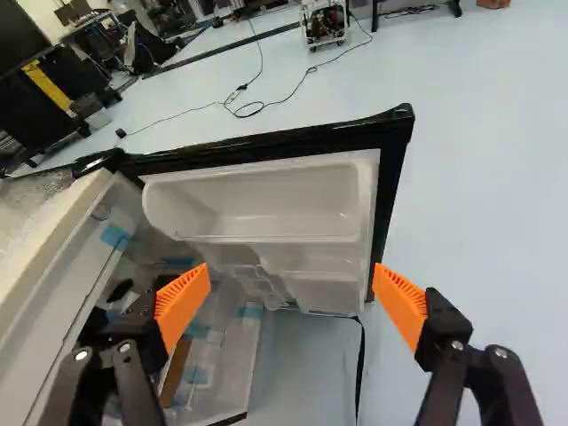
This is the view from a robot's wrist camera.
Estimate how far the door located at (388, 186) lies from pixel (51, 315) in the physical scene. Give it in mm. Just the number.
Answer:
549
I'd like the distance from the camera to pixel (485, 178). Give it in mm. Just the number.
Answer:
1073
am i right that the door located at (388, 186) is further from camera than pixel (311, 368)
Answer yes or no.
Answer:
no
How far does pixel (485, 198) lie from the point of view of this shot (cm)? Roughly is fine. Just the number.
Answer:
102
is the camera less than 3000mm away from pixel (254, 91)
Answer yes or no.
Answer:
yes
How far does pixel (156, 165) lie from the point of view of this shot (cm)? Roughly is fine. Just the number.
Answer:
35
